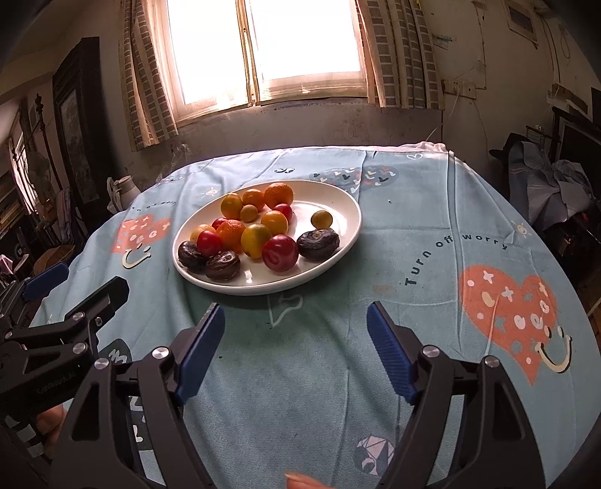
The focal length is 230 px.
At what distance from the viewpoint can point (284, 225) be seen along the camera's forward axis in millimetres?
290

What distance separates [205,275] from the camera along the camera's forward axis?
25.4 cm

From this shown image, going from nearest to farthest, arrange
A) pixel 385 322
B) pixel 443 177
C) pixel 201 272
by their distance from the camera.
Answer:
pixel 385 322 < pixel 201 272 < pixel 443 177

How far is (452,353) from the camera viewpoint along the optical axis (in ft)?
0.472

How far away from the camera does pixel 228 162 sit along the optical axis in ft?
2.130

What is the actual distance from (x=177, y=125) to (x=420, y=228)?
4.276ft

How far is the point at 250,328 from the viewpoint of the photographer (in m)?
0.207

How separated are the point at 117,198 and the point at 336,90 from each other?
3.711 ft

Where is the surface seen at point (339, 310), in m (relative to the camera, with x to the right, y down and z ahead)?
(0.038, 0.060, 0.205)

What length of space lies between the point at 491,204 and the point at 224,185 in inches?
20.33

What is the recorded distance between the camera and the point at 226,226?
0.277m

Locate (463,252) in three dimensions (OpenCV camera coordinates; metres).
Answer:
(0.195, 0.009, 0.221)

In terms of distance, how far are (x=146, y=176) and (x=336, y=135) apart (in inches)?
48.22

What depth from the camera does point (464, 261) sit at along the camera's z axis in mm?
212

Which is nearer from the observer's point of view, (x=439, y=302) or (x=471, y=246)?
(x=439, y=302)

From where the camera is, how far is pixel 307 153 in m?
0.589

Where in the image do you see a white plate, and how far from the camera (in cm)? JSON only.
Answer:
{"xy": [338, 205], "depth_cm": 33.2}

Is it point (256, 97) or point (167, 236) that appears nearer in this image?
point (167, 236)
